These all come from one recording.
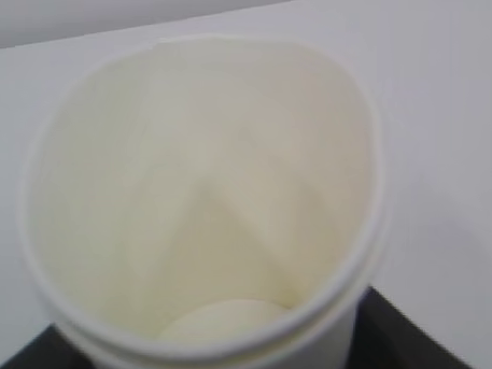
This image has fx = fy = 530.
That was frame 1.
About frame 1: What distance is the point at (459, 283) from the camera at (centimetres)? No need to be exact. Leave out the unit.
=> 19
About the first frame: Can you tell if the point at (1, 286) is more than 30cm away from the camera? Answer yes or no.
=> no
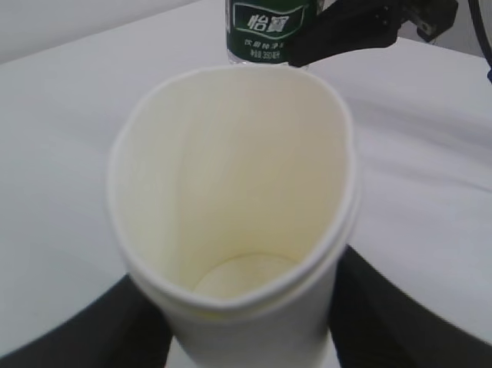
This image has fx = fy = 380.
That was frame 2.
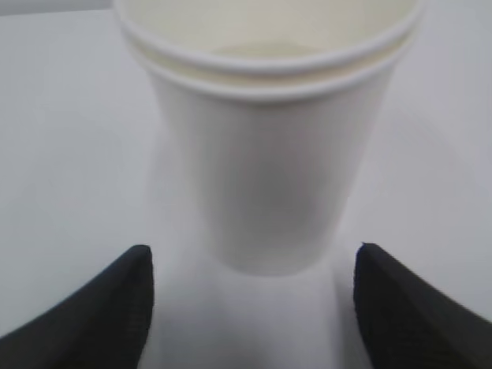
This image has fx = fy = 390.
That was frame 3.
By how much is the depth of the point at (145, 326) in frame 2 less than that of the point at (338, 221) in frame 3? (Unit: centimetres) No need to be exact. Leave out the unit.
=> 7
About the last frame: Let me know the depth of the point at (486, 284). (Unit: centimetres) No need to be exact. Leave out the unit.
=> 14
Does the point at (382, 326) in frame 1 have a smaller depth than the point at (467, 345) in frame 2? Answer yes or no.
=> no
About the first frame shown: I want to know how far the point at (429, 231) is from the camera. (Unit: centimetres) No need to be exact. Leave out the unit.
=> 21
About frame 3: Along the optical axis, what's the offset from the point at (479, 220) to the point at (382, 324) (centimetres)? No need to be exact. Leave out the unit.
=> -7
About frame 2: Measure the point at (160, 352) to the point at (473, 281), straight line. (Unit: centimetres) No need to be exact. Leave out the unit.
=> 25
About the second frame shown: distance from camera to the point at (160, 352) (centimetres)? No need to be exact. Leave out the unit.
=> 10
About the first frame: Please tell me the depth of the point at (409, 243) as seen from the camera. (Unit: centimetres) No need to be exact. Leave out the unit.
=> 20
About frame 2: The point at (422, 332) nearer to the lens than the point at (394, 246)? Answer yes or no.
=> yes
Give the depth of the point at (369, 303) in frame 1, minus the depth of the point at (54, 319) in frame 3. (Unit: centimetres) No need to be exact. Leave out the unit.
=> 2
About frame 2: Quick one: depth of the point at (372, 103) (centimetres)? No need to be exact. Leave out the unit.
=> 46
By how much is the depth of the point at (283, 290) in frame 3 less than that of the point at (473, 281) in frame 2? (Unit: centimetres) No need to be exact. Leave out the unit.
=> 13
